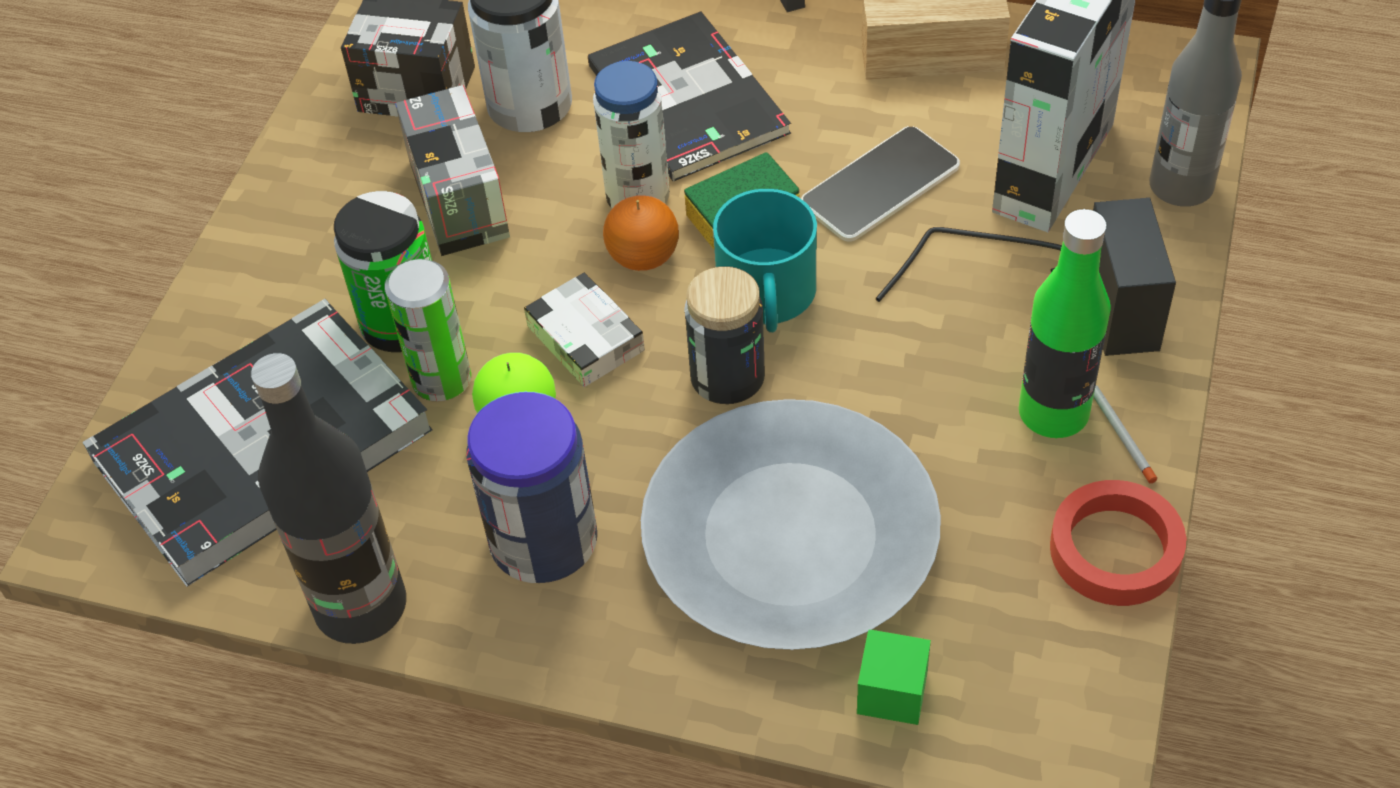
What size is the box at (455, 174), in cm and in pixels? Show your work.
Real size ≈ 15.2 cm
Edges: (428, 94), (479, 245)
Size in pixels = sqrt((479 - 428)^2 + (245 - 94)^2) = 159 px
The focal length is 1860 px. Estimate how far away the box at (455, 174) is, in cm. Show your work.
Distance from the camera = focal length * real size / size in pixels = 1860 * 15.2 / 159 = 177.8 cm
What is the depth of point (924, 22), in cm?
178.2
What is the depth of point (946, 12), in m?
1.789
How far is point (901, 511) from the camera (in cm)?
150.8
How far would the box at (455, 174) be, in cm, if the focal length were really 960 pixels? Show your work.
Distance from the camera = focal length * real size / size in pixels = 960 * 15.2 / 159 = 91.8 cm
